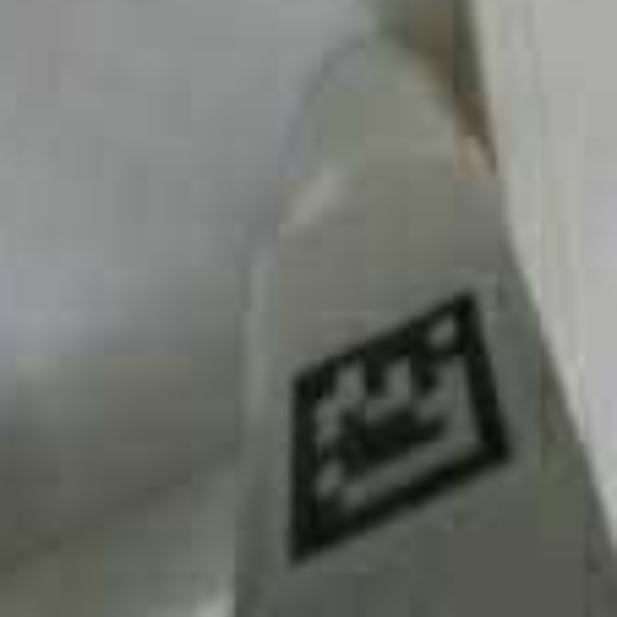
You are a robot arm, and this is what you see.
- Give me the range from the camera to the leg near (401,423). Report lengths in cm. Just the number.
= 8
- What is the true 3D distance from the point at (188,253) to the leg near (401,423), in cm? Just the number.
= 8
- depth check: the point at (188,253) beyond the point at (308,499)? Return a boolean.
= True
- Compute the depth of the point at (68,161) in camera coordinates. Report lengths in cm. Just the number.
= 15
- Estimate the camera's range to the point at (8,232). Report lengths in cm. Just the number.
= 16
- Checking: how far is the point at (401,319) from my camera right now, in cm? Just the number.
= 9
- If I'm looking through this camera, how far away is the point at (122,374), in cm? Just the number.
= 16
